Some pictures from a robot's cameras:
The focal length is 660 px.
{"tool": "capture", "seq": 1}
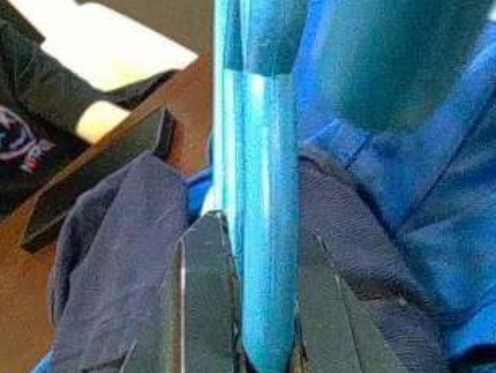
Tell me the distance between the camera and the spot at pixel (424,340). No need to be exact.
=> 191 mm.
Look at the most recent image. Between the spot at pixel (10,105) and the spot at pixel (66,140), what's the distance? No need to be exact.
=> 91 mm.
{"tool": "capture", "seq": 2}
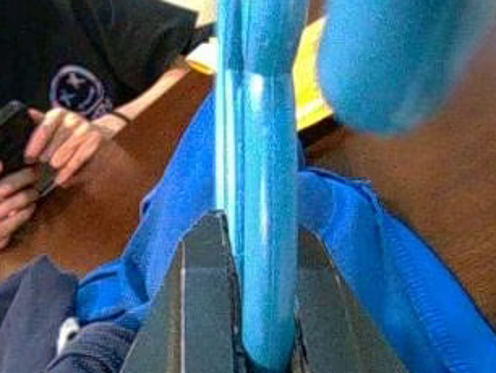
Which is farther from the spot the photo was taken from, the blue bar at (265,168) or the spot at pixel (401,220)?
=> The spot at pixel (401,220).
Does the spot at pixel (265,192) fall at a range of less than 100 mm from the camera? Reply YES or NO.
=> YES.
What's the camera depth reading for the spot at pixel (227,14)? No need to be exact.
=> 126 mm.
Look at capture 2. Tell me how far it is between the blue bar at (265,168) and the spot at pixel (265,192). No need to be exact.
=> 3 mm.
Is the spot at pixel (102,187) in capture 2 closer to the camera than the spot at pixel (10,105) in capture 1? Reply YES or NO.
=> YES.
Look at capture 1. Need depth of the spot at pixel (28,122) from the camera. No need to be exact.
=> 878 mm.
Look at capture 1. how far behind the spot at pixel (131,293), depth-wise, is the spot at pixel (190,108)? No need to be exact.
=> 284 mm.
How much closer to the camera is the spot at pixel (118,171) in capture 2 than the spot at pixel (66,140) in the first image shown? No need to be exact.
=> 288 mm.
